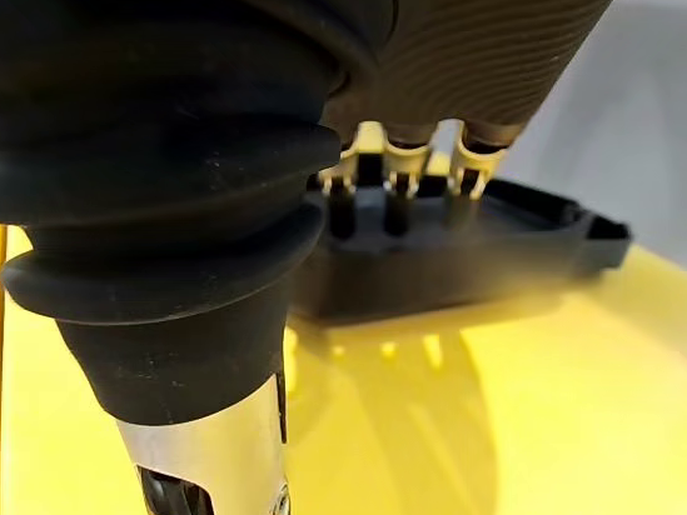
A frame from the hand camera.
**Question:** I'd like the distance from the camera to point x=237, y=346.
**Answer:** Its depth is about 6.4 cm.

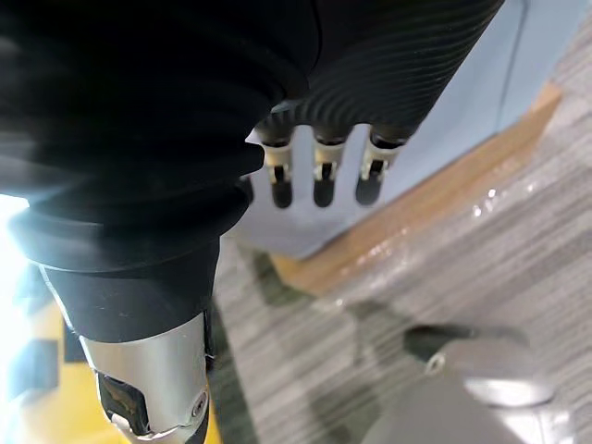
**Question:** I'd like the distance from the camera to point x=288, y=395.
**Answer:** Its depth is about 60.4 cm.

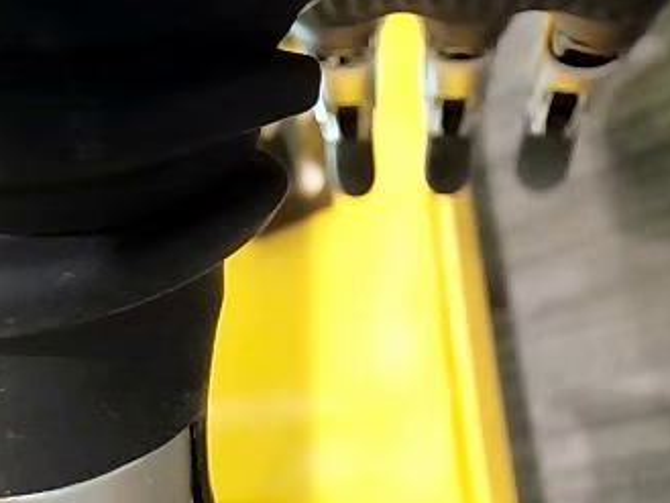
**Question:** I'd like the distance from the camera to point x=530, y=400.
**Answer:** Its depth is about 60.9 cm.

